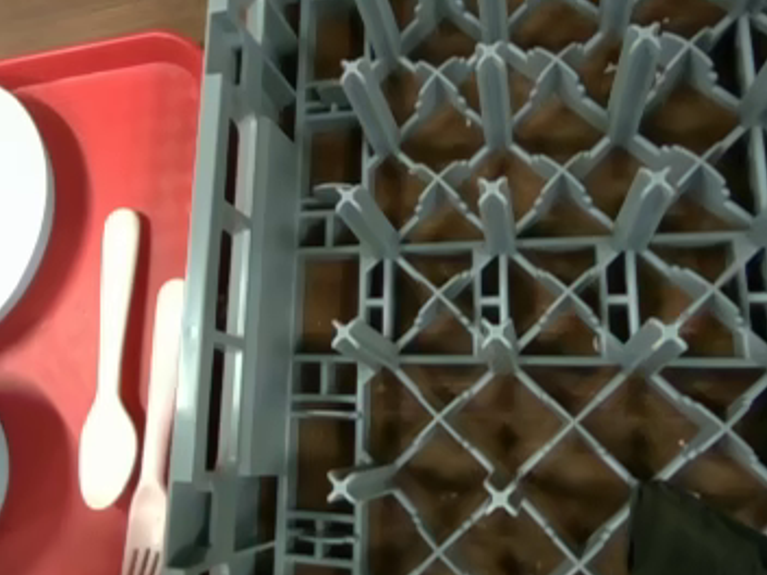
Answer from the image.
Relative to my gripper, is the dishwasher rack near x=251, y=190 on the left or the right? Answer: Left
Is the gripper going to be short of the spoon near x=112, y=364 even after moving 10 centimetres in the direction it points? Reply YES or NO. Answer: YES
How far in front of the tool tip does the dishwasher rack near x=251, y=190 sit along the tool axis, ignoring sideways offset? Report lengths in centimeters. Answer: 22.4 centimetres
Where does the spoon near x=112, y=364 sit, left or right, with respect to the gripper? Answer: Left
